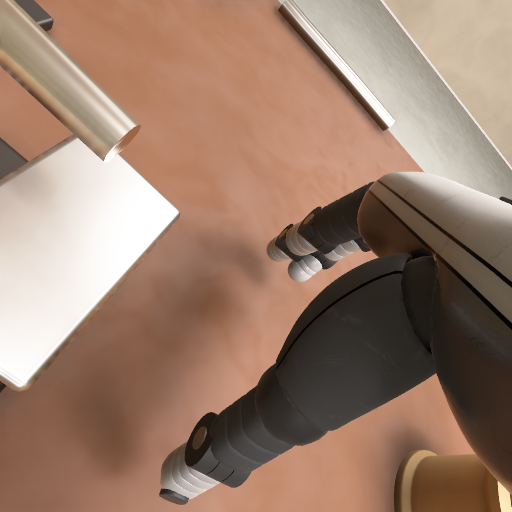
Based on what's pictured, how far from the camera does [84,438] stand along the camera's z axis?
0.149 metres

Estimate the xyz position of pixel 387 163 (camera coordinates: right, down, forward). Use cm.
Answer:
(14.9, -10.5, 43.8)

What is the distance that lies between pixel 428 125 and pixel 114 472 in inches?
140.14

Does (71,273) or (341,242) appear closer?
(71,273)

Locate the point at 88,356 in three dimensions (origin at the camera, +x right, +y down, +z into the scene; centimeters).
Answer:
(-7.0, 4.2, 16.2)

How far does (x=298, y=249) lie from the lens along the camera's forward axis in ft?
0.607

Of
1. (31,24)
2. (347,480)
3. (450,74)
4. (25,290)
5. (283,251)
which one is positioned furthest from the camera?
(450,74)

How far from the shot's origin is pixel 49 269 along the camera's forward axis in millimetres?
95

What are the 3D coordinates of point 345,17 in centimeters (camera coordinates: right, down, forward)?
(69.2, -184.5, 299.0)

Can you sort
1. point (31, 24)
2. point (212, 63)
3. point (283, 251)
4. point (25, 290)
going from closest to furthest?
point (31, 24) → point (25, 290) → point (283, 251) → point (212, 63)

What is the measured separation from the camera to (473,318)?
63 millimetres

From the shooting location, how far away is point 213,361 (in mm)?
197

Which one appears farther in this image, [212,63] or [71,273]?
[212,63]

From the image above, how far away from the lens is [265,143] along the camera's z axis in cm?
30.5

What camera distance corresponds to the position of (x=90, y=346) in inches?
6.44

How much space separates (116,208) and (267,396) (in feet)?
0.224

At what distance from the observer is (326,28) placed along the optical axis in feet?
8.646

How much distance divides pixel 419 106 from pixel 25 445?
3672 millimetres

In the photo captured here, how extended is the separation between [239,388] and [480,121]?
5.145 metres

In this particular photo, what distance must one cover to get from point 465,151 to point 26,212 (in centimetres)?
410.5

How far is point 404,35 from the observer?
394.1cm

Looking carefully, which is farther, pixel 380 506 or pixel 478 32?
pixel 478 32

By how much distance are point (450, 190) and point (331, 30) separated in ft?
9.997
